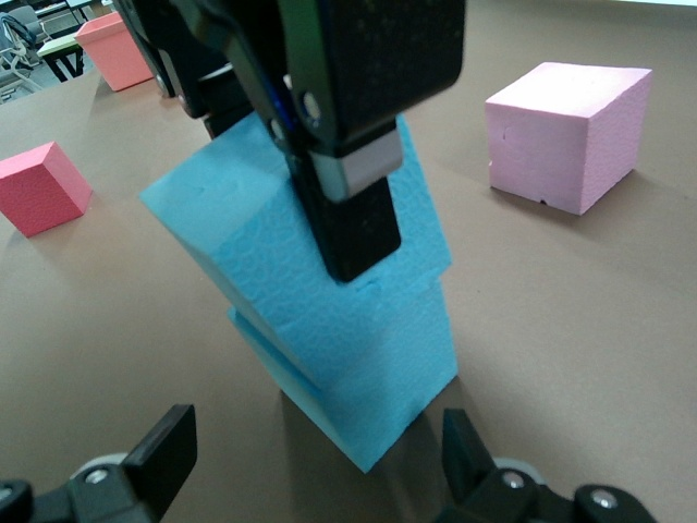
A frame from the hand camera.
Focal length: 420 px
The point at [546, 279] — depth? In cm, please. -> 21.9 centimetres
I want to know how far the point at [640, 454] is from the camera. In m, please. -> 0.149 metres
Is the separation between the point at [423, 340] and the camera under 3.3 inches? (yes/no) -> No
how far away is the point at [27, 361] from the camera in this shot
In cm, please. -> 27.6 centimetres
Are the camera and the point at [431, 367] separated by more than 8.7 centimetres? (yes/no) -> Yes
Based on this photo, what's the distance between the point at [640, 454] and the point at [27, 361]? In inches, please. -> 13.4 inches
